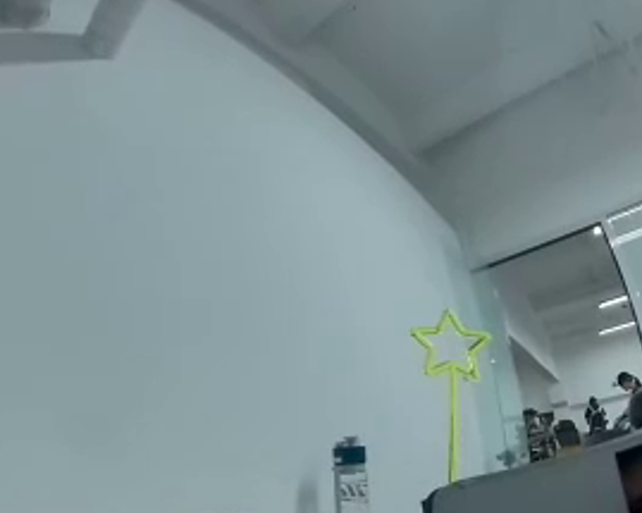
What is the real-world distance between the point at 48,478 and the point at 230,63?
131.3 centimetres

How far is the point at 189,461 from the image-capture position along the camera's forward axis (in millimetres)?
511

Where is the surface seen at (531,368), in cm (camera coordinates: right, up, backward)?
(310.8, -148.8, -489.7)

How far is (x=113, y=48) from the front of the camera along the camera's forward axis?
2.506ft

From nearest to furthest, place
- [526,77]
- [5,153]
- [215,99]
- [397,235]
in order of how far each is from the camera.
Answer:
[5,153] < [215,99] < [397,235] < [526,77]

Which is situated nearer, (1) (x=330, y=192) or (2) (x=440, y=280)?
(1) (x=330, y=192)

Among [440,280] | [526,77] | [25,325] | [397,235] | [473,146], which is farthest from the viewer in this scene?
[473,146]

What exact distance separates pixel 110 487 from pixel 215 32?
146.1cm

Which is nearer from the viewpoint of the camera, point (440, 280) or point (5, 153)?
point (5, 153)

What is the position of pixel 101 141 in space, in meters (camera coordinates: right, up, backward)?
(-0.435, 0.255, -0.658)

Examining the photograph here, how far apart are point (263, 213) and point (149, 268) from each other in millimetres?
408

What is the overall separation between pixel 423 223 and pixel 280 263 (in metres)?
1.367

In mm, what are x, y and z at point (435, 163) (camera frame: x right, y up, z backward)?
(1031, 845, -3322)

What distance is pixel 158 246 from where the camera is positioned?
658mm

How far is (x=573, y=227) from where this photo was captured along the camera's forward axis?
8.268 ft

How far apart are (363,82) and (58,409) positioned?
2.868 metres

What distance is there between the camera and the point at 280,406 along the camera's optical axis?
2.383ft

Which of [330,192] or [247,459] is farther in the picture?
[330,192]

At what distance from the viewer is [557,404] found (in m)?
5.080

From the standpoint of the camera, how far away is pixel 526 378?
5.044m

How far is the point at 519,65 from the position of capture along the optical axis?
2672mm

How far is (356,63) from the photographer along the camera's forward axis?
8.399ft

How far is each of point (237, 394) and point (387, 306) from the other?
2.574ft
